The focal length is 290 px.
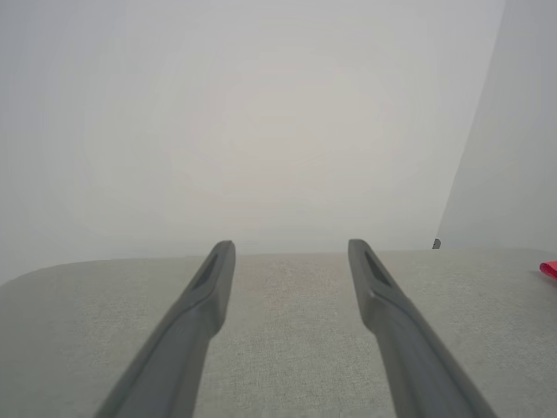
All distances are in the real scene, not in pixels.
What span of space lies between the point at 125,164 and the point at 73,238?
22.4 cm

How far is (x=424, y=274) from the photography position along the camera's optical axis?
0.436 meters

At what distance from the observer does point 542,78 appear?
26.39 inches

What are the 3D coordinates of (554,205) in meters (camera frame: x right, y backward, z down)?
(0.881, -0.838, -0.011)

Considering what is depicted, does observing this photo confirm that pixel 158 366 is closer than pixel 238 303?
Yes

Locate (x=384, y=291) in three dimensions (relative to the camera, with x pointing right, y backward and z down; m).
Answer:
(0.029, -0.077, 0.023)

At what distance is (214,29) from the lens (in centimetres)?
52.6

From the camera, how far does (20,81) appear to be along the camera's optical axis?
526 mm

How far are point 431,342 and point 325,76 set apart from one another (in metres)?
0.619

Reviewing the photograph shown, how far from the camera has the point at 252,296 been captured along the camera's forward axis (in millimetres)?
381

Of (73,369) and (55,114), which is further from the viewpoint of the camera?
(55,114)

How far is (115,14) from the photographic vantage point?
0.494m

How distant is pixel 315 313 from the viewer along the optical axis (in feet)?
1.146

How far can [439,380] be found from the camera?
55 mm

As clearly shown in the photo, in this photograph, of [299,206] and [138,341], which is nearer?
[138,341]

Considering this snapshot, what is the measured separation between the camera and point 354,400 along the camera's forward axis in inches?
9.83

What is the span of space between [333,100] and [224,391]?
1.854 ft

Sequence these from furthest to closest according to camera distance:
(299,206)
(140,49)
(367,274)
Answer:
(299,206), (140,49), (367,274)

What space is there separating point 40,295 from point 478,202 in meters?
0.989

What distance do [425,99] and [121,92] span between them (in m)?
0.657

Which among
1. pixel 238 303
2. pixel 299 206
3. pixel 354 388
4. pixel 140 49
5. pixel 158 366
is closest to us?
pixel 158 366

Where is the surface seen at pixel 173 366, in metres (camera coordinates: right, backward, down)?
(-0.023, -0.065, 0.035)

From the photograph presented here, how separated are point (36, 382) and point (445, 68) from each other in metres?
0.856
